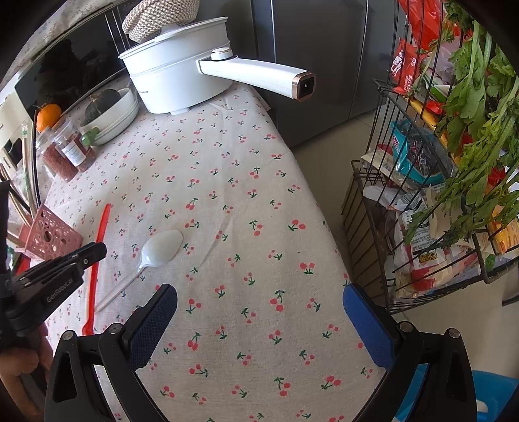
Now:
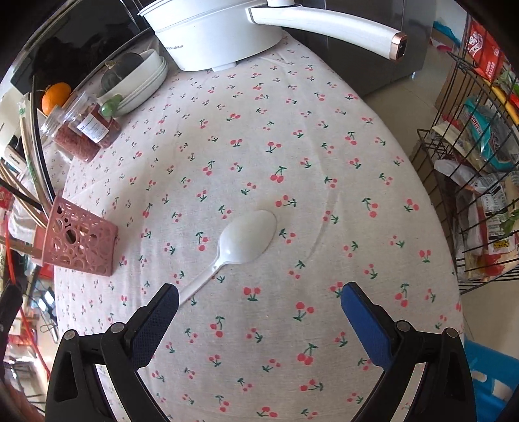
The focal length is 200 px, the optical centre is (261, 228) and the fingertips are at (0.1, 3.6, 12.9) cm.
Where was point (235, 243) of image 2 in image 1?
[152, 253]
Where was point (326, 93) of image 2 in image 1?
[249, 135]
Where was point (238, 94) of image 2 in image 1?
[181, 138]
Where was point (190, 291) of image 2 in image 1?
[121, 285]
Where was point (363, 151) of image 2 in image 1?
[262, 183]
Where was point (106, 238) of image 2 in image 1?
[73, 244]
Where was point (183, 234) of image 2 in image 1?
[124, 245]
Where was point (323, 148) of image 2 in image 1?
[229, 182]
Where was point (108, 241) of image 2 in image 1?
[74, 246]
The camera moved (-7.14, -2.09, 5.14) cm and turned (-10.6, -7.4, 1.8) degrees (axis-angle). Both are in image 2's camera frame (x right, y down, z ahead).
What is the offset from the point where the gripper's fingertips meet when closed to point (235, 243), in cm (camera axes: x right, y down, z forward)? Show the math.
Match in image 1: (152, 253)
Lens distortion: too large to triangulate
Estimated depth ≈ 15.7 cm
Right of the camera = (x − centre x) × depth ÷ focal length = (235 − 261) × 15.7 ÷ 200 = -2.0 cm
Down from the camera = (y − centre y) × depth ÷ focal length = (243 − 228) × 15.7 ÷ 200 = 1.2 cm
From the fingertips = (right, down, depth) − fingertips = (-2.0, 1.2, 15.7) − (0.1, 3.6, 12.9) = (-2.1, -2.4, 2.8) cm
If I closed now, would that point be between the fingertips? no
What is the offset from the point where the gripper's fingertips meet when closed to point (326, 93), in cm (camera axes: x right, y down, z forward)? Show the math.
Match in image 1: (249, 135)
Lens distortion: too large to triangulate
Estimated depth ≈ 19.8 cm
Right of the camera ≈ 8.2 cm
Down from the camera ≈ -16.8 cm
From the fingertips = (right, down, depth) − fingertips = (8.2, -16.8, 19.8) − (0.1, 3.6, 12.9) = (8.1, -20.4, 6.9) cm
If I closed now, would that point be between the fingertips? no
